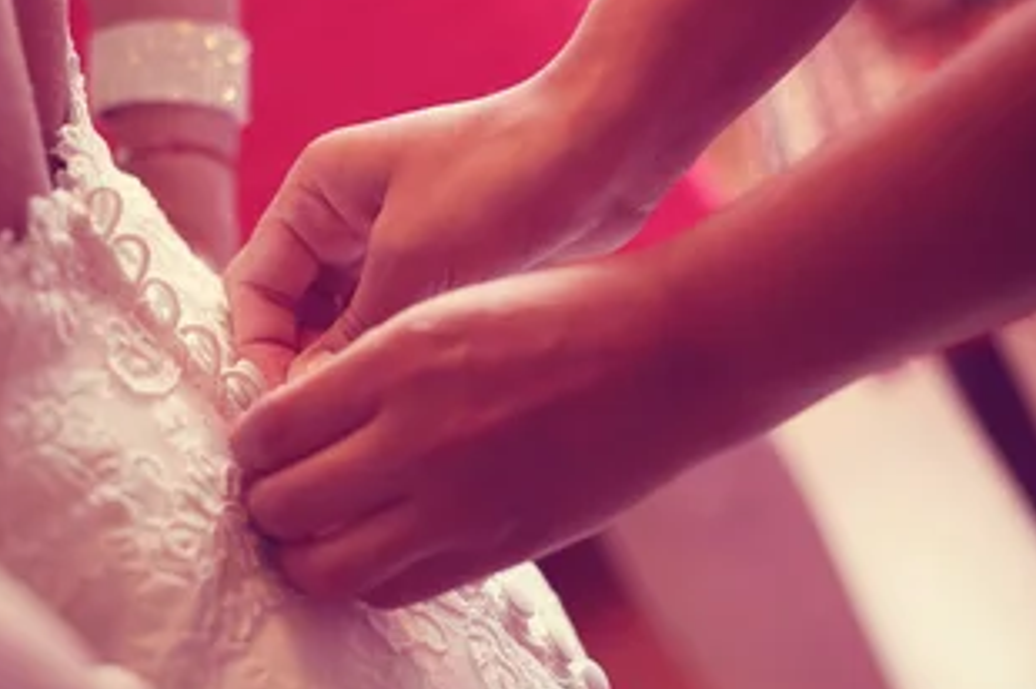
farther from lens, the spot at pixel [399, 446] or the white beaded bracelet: the white beaded bracelet
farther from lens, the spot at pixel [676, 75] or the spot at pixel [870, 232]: the spot at pixel [676, 75]
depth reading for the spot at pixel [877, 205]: 594mm
